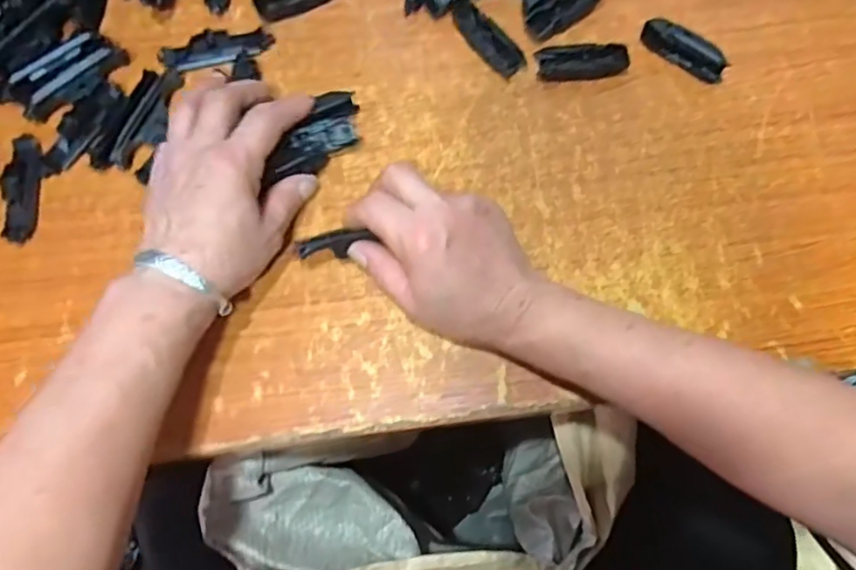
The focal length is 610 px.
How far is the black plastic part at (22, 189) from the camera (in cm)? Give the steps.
Opposite edges: (28, 134), (11, 243)
Real span ≈ 7.5 cm
Span in the image = √((28 − 11)² + (243 − 134)²) = 110 px
Distance = focal length × real span / span in the image = 610 × 7.5 / 110 = 41.6 cm
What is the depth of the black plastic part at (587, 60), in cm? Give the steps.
Opposite edges: (537, 65), (630, 58)
Real span ≈ 6.8 cm
Span in the image = √((630 − 537)² + (65 − 58)²) = 93 px
Distance = focal length × real span / span in the image = 610 × 6.8 / 93 = 44.6 cm
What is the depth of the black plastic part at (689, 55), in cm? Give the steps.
Opposite edges: (644, 24), (723, 72)
Real span ≈ 6.7 cm
Span in the image = √((723 − 644)² + (72 − 24)²) = 92 px
Distance = focal length × real span / span in the image = 610 × 6.7 / 92 = 44.4 cm
